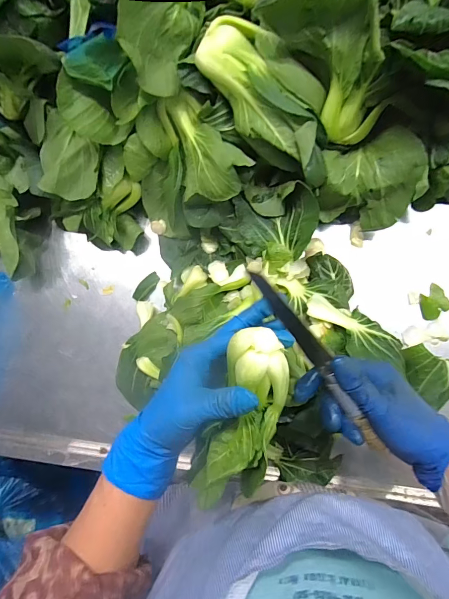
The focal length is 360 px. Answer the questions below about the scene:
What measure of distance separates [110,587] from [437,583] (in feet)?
0.737

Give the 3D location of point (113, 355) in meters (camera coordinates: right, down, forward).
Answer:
(-0.158, 0.080, 0.506)

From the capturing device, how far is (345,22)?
13.01 inches

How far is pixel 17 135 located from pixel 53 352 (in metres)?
0.304

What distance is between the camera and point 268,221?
45.4cm

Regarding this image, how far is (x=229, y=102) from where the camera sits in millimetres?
383

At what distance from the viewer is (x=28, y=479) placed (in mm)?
1085

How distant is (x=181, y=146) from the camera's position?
1.432 feet

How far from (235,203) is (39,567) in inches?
15.76

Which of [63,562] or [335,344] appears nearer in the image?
[63,562]

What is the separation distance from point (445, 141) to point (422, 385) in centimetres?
26.5

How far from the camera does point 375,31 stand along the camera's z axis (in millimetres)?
318

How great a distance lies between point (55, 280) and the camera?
52.3 cm

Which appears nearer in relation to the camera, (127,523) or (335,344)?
(127,523)

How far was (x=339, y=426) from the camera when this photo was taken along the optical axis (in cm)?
30.4

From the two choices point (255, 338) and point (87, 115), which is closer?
point (255, 338)

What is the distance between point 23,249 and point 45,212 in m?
0.062

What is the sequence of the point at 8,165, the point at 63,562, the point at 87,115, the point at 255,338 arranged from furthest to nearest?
the point at 8,165
the point at 87,115
the point at 63,562
the point at 255,338

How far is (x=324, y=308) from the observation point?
407 mm

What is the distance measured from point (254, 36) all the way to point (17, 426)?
566mm

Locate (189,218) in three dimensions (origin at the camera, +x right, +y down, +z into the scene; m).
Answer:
(-0.044, -0.103, 0.450)

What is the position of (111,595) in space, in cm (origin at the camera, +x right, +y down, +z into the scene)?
(-8.3, 21.8, 26.3)

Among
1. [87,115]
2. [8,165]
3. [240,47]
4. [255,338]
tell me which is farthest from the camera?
[8,165]
